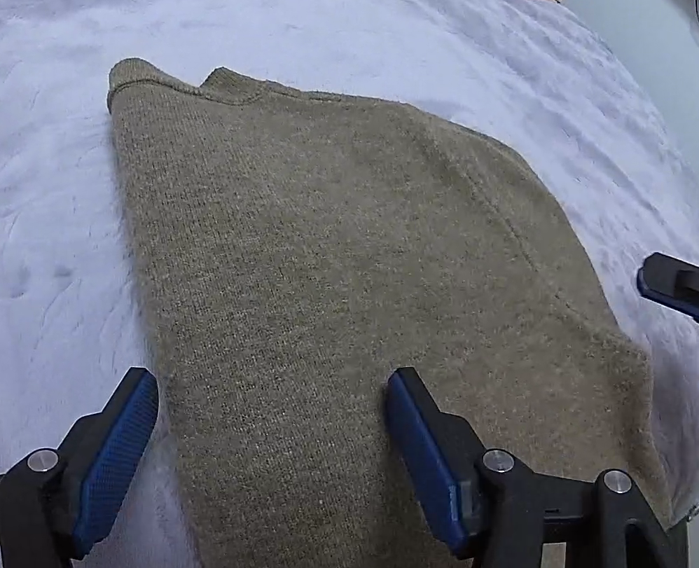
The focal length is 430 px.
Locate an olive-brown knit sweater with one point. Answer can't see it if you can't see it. (339, 289)
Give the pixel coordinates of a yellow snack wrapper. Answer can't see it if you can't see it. can't see it
